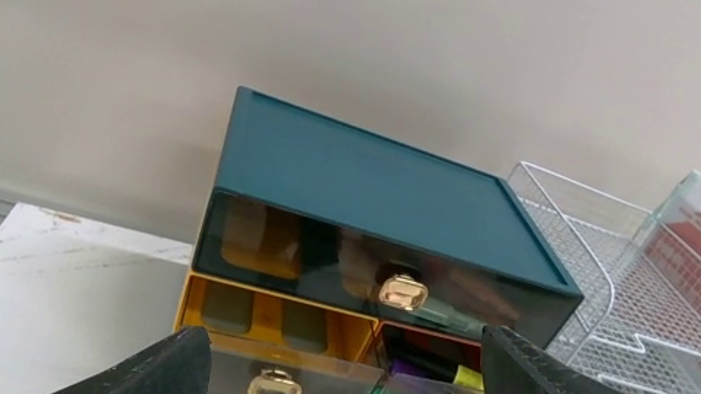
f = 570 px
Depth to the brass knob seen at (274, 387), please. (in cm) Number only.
41.9
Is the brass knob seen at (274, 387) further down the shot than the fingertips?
yes
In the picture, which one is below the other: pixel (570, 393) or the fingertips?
pixel (570, 393)
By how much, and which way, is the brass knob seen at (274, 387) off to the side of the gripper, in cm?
6.0 to the left
